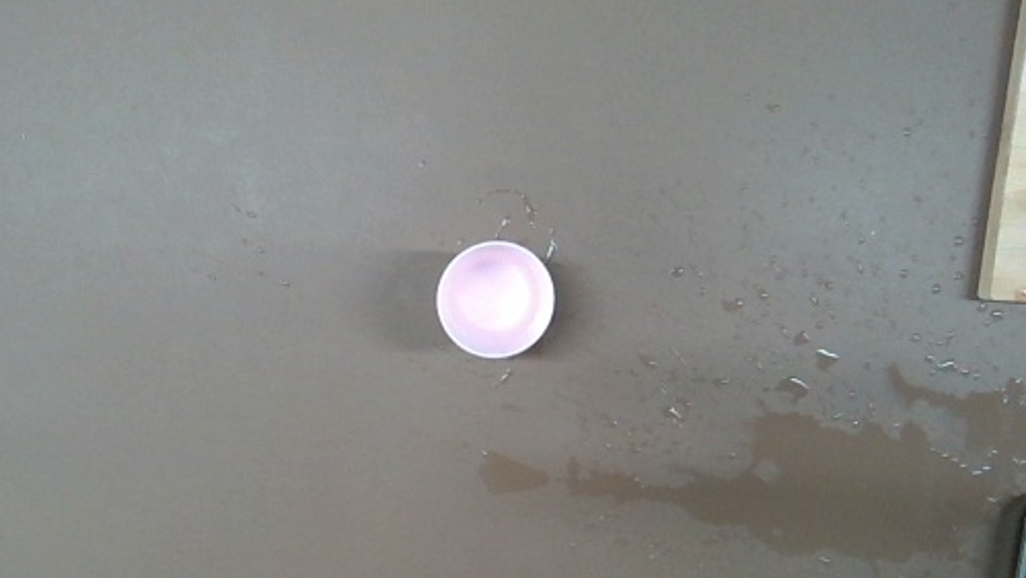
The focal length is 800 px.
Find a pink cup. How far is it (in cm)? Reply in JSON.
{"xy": [496, 291], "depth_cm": 55.5}
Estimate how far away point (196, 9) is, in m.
0.578
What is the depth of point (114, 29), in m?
0.581
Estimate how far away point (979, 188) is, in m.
0.582
